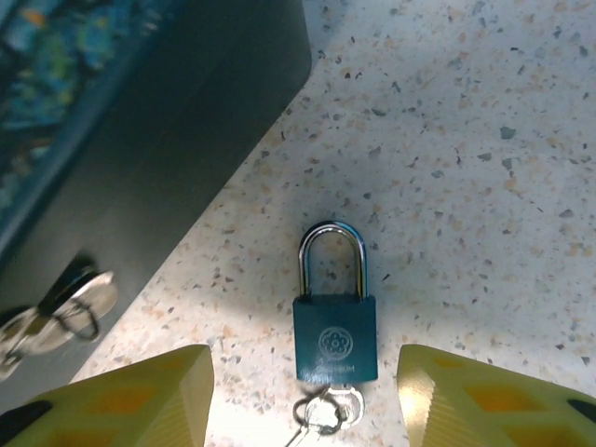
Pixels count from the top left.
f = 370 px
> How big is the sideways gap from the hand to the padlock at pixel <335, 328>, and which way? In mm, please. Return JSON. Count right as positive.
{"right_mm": 9}
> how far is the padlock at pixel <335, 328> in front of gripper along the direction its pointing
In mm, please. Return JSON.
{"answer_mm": 14}
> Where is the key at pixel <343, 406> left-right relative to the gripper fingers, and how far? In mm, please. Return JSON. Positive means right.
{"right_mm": 13}
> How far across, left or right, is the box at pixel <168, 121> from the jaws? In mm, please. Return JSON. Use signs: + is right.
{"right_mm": -22}
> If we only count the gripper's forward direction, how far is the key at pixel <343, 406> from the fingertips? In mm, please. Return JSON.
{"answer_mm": 12}
